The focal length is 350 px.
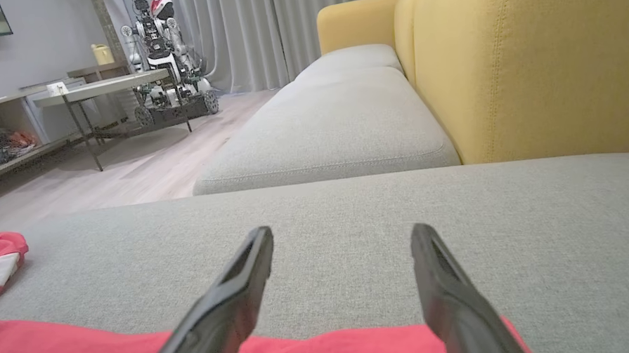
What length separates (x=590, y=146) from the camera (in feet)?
1.739

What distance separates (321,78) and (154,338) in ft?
4.226

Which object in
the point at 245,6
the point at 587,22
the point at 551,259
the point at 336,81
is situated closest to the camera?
the point at 551,259

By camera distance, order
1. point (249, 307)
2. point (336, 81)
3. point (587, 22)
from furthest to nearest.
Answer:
point (336, 81)
point (587, 22)
point (249, 307)

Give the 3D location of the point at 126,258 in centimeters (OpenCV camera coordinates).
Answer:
(-21.1, 9.3, 40.5)

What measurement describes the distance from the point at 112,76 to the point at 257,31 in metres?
1.367

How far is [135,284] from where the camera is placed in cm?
35.4

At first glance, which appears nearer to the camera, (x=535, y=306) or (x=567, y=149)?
(x=535, y=306)

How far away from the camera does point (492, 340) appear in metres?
0.069

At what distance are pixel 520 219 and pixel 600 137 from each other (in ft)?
1.105

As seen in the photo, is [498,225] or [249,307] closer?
[249,307]

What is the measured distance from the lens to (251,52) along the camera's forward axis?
141.18 inches

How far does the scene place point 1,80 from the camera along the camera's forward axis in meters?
2.379

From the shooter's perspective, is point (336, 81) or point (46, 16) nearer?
point (336, 81)

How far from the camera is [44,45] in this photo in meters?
2.680

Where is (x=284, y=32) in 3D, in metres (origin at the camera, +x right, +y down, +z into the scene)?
(-0.290, -1.410, 3.464)

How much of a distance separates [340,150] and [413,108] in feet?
0.938

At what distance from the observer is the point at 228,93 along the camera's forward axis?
3825 mm

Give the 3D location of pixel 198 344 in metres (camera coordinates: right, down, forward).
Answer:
(-0.023, 0.034, 0.071)

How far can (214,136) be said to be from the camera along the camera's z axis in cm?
234.3

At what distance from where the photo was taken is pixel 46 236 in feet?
1.719

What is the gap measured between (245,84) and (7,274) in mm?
3531

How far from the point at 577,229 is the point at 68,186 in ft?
7.651
